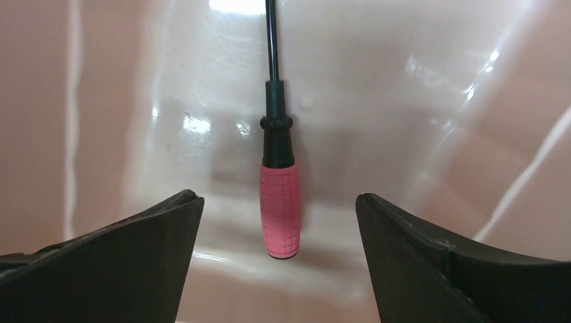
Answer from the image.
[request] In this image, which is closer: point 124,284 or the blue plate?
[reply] not in the image
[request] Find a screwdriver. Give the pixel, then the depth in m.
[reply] 277,138, 0.14 m
